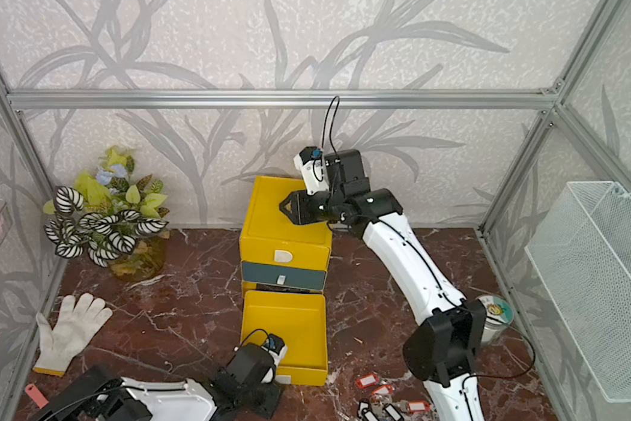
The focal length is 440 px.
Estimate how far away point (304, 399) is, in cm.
91.6
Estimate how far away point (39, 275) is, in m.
1.148
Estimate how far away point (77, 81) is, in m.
0.950
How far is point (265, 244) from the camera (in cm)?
90.0
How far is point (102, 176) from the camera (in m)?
0.986
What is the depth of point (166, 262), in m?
1.158
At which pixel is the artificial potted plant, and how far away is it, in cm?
(114, 217), 88.1 cm
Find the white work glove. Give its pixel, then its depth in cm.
(80, 319), 103.4 cm
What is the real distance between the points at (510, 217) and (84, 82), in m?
1.104
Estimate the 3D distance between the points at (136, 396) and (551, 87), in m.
1.040
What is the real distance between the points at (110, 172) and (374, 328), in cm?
70.0
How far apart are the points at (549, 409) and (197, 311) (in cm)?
77.6
